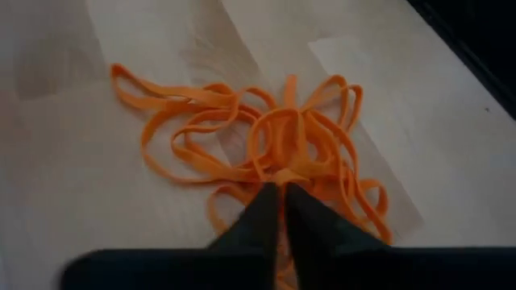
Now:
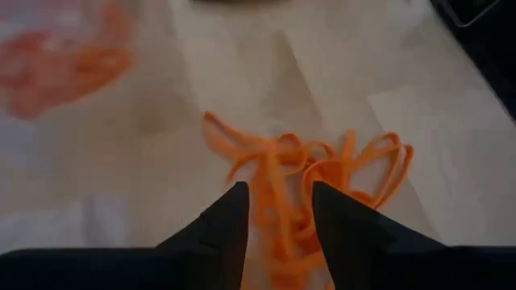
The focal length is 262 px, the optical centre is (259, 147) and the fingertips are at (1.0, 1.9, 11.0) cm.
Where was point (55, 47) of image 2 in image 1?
out of view
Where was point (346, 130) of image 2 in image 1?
[286, 74]
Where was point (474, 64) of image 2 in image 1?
[419, 14]
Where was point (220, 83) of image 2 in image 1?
[132, 33]
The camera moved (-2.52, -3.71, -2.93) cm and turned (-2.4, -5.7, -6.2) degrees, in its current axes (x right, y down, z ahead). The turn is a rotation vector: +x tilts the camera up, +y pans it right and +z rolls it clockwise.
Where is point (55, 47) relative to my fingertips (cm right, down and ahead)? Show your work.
Same point in image 1: out of view, so can't triangulate
Depth ≈ 18.5 cm
Right of the camera ≈ -14.7 cm
Down from the camera ≈ -7.1 cm
From the fingertips = (right, down, depth) − fingertips = (-14.7, -7.1, 18.5) − (1.0, 1.9, 11.0) = (-15.7, -9.0, 7.5) cm
If I closed now, would that point be between the fingertips? no
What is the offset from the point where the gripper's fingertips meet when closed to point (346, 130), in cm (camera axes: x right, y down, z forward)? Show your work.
Same point in image 1: (286, 74)
Lens distortion: small
Corrected for the turn = (286, 74) rotated by (2.4, 5.7, 6.2) degrees = (322, 66)
Disparity in y = 66 − 130 = -64 px
Pixels from centre = 66 − 147 = -81 px
Depth = (focal length × move down − pixels from centre × move ahead) / disparity = (262 × (-3.71) − (-81) × (-2.93)) / (-64) = (-972.02 − 237.33) / (-64) = -1209.35 / (-64) = 18.9 cm
Right of the camera = (x − centre x) × depth / focal length = (346 − 259) × 18.9 / 262 = 6.3 cm
Down from the camera = (y − centre y) × depth / focal length = (130 − 147) × 18.9 / 262 = -1.2 cm
From the fingertips = (right, down, depth) − fingertips = (6.3, -1.2, 18.9) − (1.0, 1.9, 11.0) = (5.3, -3.1, 7.9) cm
If I closed now, would that point be between the fingertips? no
